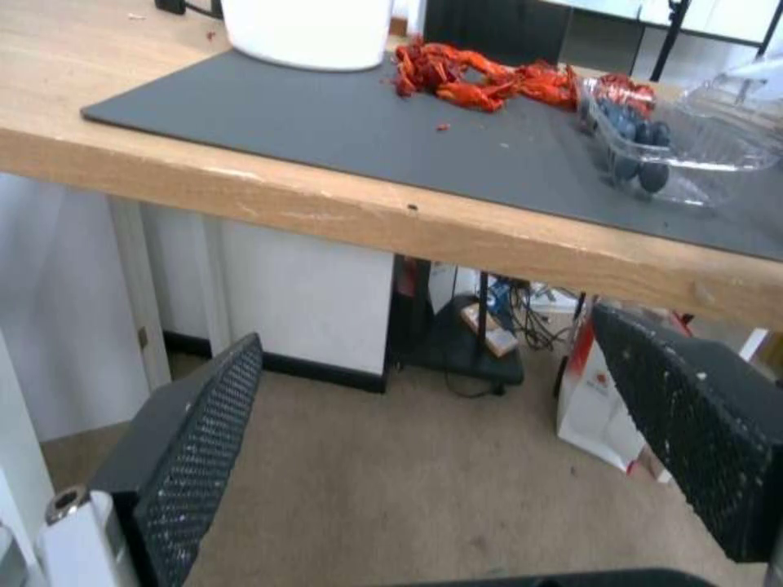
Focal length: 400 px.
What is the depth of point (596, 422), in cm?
111.2
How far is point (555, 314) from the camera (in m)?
1.611
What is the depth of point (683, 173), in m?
0.280
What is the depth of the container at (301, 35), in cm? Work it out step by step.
Real size ≈ 17.8 cm
Edge pixels: (228, 35), (387, 35)
Size in pixels = 387 - 228 = 159 px
Depth = focal length * real size / size in pixels = 400 * 17.8 / 159 = 44.8 cm
